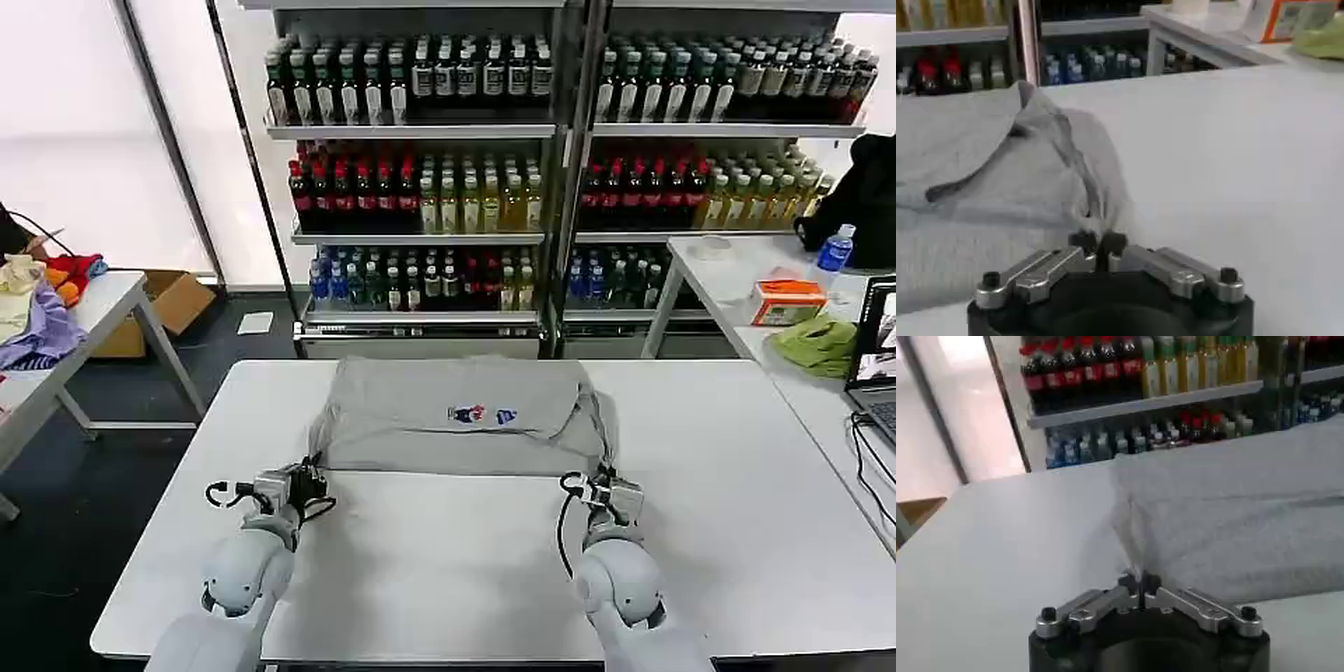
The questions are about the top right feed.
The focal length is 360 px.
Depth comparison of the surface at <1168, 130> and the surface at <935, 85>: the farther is the surface at <935, 85>.
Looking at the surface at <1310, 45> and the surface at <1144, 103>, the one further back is the surface at <1310, 45>.
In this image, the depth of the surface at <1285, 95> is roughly 46.8 cm.
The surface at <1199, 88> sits 45.9 cm from the camera.
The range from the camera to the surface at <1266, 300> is 20.5 cm.
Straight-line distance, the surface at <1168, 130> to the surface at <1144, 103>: 6.5 cm.
